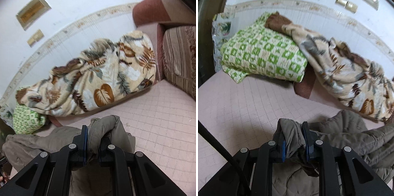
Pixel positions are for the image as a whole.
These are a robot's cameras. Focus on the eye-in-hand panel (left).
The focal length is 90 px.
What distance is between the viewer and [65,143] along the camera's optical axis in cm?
17.3

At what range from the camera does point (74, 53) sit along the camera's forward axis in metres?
0.664

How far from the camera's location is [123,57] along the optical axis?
1.555ft

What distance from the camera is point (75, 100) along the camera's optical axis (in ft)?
1.647

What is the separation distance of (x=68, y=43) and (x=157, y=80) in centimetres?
69.7

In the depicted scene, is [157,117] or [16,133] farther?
[16,133]

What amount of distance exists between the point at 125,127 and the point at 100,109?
0.661 feet

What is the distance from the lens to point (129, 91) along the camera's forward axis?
436 mm

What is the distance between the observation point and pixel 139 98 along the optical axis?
0.473 m

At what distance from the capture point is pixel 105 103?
0.478 metres

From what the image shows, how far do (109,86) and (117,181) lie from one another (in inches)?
17.40

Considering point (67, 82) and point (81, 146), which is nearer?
point (81, 146)

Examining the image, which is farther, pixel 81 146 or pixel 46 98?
pixel 46 98

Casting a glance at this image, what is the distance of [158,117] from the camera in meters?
0.319

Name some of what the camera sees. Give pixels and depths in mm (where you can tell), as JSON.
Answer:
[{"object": "jacket", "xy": [103, 129], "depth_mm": 100}, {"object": "blanket", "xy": [99, 75], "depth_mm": 489}, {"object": "bed", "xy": [167, 128], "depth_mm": 263}, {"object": "striped cushion", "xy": [186, 60]}, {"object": "pillow", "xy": [28, 120], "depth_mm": 503}]

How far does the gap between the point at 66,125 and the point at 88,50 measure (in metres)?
0.532

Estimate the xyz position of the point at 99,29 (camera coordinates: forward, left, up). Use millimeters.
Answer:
(578, -27, 530)

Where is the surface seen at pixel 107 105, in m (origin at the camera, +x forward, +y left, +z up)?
(0.504, -0.051, -0.040)
